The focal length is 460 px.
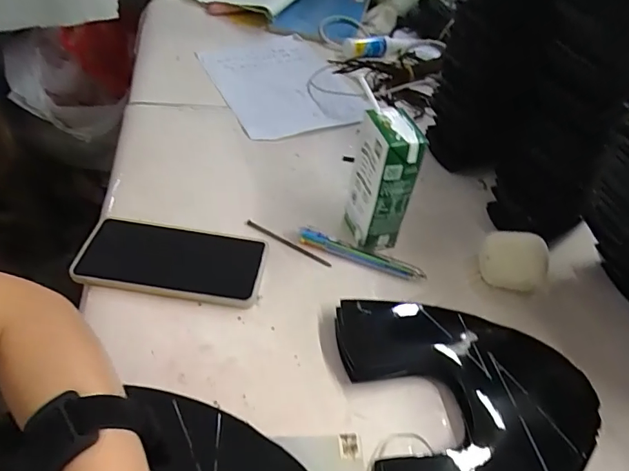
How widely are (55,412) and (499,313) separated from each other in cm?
36.8

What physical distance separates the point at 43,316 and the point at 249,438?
153 mm

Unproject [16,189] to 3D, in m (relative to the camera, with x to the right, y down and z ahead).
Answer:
(-0.736, -0.113, 1.131)

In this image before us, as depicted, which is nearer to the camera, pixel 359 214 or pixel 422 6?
pixel 359 214

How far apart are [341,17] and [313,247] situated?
0.548 meters

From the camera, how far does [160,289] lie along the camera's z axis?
398mm

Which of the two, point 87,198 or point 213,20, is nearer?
point 213,20

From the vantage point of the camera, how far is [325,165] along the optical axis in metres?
0.557

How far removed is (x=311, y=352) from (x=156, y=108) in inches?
16.03

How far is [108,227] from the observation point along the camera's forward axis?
43.9 cm

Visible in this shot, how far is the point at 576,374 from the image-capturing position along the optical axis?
0.364m

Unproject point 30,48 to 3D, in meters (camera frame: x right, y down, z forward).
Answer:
(-0.635, -0.420, 1.026)

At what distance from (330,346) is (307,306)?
4.4 cm

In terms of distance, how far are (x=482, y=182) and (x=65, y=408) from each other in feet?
1.593

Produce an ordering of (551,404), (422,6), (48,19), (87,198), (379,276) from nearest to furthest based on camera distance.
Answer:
1. (551,404)
2. (379,276)
3. (422,6)
4. (48,19)
5. (87,198)

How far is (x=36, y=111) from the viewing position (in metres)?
1.028

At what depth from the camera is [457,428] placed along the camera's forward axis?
1.127 ft

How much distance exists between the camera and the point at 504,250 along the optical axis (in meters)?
0.435

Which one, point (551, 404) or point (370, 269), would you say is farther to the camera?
point (370, 269)

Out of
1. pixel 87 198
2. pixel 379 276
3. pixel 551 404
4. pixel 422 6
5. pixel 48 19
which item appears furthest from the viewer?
pixel 87 198

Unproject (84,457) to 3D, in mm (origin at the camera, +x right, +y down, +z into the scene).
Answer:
(-115, 112, 229)

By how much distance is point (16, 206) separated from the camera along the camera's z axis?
3.772ft

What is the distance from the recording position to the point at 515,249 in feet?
1.425
